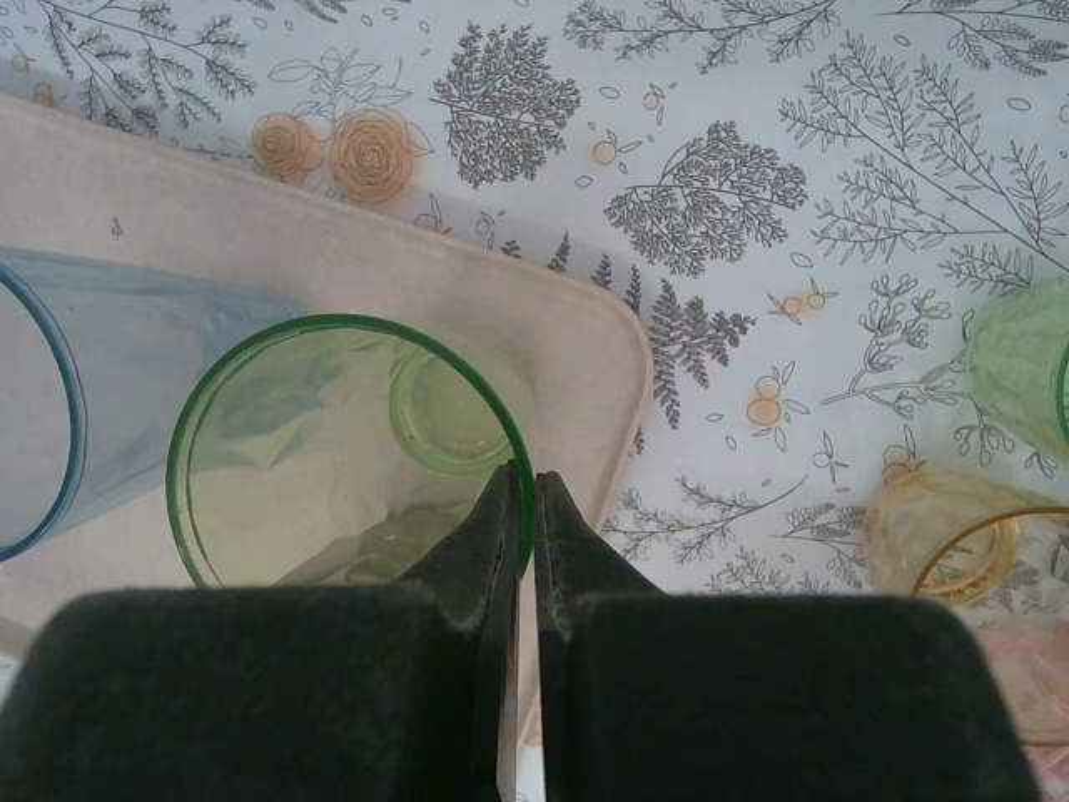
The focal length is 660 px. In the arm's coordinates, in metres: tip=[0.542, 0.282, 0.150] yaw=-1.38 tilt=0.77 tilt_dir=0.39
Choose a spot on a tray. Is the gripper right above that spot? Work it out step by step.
Tray: at (101, 184)
Spot straight below the gripper: (591, 409)
Offset right in the picture ≈ -0.225 m
Offset up in the picture ≈ 0.097 m
Picture right, in the arm's axes = (cos(yaw), sin(yaw)) = (cos(-1.38), sin(-1.38)) = (0.190, -0.982)
Picture up, in the arm's axes = (-sin(yaw), cos(yaw)) = (0.982, 0.190)
Move = offset right * picture right + offset up * picture up = -0.225 * (0.190, -0.982) + 0.097 * (0.982, 0.190) = (0.053, 0.239) m
Goal = tip + move = (0.542, 0.282) + (0.053, 0.239) = (0.595, 0.521) m
Distance to move = sqrt(0.053^2 + 0.239^2) = 0.245 m
Lined up (within 0.02 m)? 0.245 >= 0.02, so no
